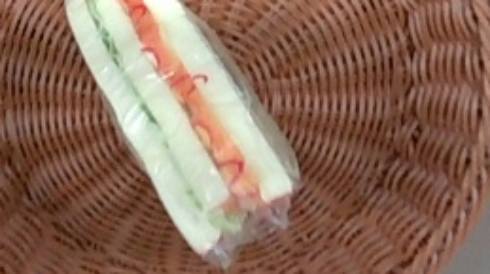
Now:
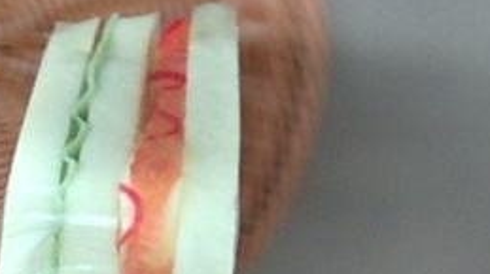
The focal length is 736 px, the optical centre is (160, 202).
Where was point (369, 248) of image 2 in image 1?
out of view
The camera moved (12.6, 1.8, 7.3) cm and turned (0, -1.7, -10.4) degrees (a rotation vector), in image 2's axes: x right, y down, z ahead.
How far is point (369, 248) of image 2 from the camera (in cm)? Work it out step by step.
Same point in image 1: out of view, so can't triangulate
Depth ≈ 33.4 cm
